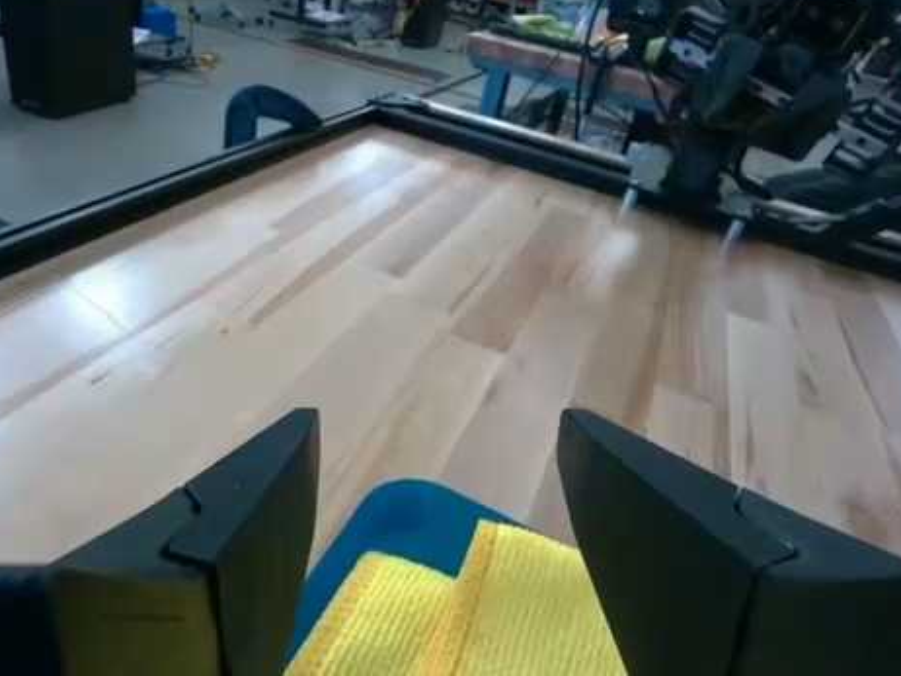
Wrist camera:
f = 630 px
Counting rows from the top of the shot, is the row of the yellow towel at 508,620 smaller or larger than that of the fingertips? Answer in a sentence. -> The row number is larger for the yellow towel at 508,620.
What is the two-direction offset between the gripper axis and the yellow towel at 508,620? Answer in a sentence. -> It's 1.8 cm right and 6.4 cm down.
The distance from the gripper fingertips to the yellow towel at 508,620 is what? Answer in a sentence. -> It's 7.1 cm.
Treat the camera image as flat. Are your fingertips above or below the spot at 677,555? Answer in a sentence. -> In the camera image, the fingertips are above the spot at 677,555.
